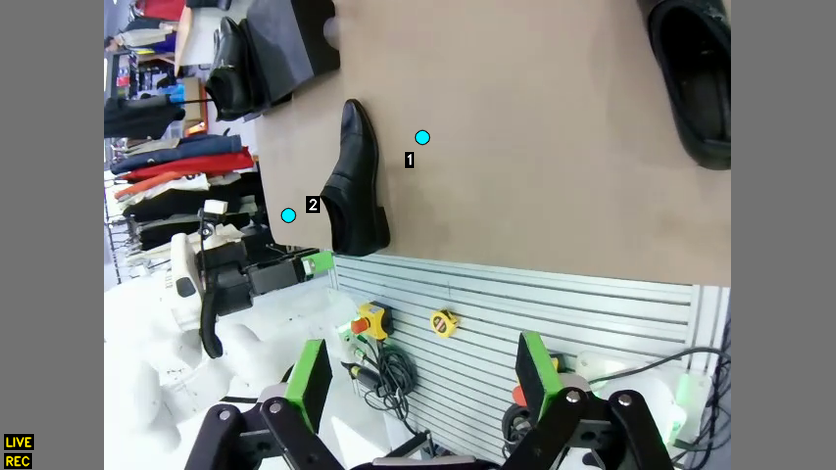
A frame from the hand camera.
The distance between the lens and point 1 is 51.9 cm.
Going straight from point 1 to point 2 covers 55.4 cm.
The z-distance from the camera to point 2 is 93.1 cm.
